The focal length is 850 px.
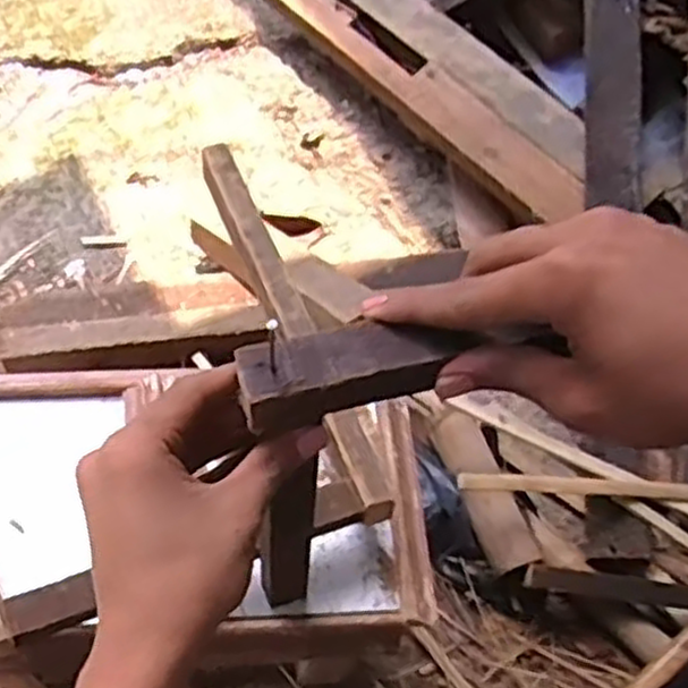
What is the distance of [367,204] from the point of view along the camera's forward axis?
3.837 feet

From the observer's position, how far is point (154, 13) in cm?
133.2

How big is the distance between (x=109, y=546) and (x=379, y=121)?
3.197 ft

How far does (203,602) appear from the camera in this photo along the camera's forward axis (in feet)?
1.067

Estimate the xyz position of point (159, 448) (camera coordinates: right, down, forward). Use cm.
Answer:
(-7.6, 4.4, 34.3)

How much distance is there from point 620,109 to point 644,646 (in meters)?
0.578

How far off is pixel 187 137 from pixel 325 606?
0.778 metres

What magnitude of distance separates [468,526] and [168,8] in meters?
0.889

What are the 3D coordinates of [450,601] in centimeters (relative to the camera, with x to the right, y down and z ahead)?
(11.2, 27.3, 87.6)

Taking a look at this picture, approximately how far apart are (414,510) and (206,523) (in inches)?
12.27

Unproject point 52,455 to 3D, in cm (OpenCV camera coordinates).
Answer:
(-21.7, 8.3, 61.1)

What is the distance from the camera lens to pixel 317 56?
1283mm

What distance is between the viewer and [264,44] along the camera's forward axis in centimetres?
129.7

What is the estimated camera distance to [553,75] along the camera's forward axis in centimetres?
121.5

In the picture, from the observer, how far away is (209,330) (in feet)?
3.158

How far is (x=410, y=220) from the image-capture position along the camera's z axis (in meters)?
1.166

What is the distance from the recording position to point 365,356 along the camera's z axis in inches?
14.43

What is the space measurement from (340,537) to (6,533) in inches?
9.49
